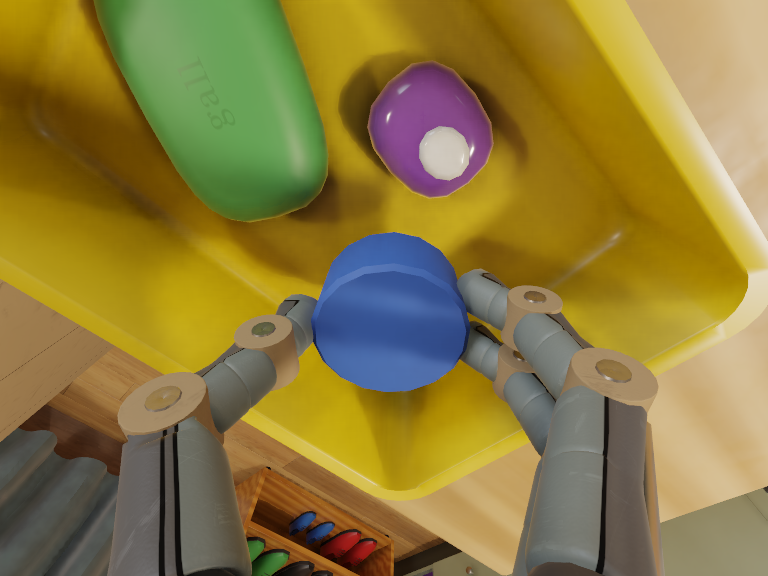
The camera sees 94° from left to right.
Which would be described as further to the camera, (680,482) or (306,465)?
(306,465)

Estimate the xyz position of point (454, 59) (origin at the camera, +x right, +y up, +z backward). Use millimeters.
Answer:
(23, 75, -118)

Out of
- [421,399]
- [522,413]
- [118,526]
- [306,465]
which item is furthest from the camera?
[306,465]

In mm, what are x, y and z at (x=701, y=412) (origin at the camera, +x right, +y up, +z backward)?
(173, -68, -196)

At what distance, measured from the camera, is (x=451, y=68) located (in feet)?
0.359

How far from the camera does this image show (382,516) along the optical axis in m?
1.736

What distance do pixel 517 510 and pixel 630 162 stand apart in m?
0.246

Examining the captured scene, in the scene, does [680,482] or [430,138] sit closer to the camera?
[430,138]

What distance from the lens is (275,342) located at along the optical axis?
3.67 inches

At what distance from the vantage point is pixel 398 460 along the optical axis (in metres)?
0.155

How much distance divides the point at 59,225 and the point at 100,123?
0.145 ft

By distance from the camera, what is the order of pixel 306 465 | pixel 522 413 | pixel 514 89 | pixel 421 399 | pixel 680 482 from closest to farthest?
pixel 522 413 < pixel 514 89 < pixel 421 399 < pixel 680 482 < pixel 306 465

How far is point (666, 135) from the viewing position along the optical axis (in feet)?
0.245

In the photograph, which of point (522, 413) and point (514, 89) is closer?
point (522, 413)

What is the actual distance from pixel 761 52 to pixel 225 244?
0.663ft

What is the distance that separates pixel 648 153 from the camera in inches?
3.31

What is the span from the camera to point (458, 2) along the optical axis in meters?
0.109

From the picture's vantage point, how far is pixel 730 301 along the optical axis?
0.096 m

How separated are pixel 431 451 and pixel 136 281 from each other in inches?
5.03

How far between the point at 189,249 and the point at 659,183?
163mm

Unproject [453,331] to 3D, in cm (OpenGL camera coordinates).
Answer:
(2.0, -1.3, -10.5)

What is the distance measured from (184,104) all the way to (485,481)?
256mm

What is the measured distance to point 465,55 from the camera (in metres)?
0.117
